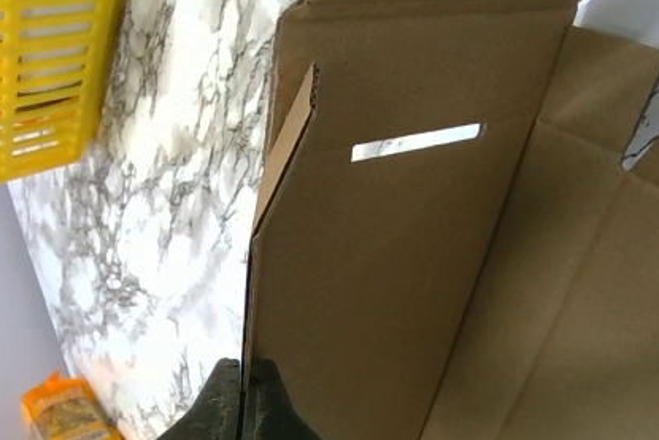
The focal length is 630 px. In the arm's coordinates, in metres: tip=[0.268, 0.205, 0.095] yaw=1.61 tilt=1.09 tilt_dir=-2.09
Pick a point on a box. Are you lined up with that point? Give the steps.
Box: at (491, 302)
Going straight down, the gripper lands at: (345, 346)
Gap right in the picture ≈ 0.004 m
Gap up in the picture ≈ 0.002 m
Picture right, in the arm's axes = (cos(yaw), sin(yaw)) = (cos(1.61), sin(1.61)) = (-0.039, 0.999)
Picture up, in the arm's axes = (-sin(yaw), cos(yaw)) = (-0.999, -0.039)
Move = gap right × picture right + gap up × picture up = 0.004 × (-0.039, 0.999) + 0.002 × (-0.999, -0.039) = (-0.002, 0.004) m
Goal = tip + move = (0.268, 0.205) + (-0.002, 0.004) = (0.266, 0.209) m
Length of the move = √((-0.002)² + 0.004²) = 0.004 m
Lined up (within 0.02 m)? 0.004 < 0.02, so yes
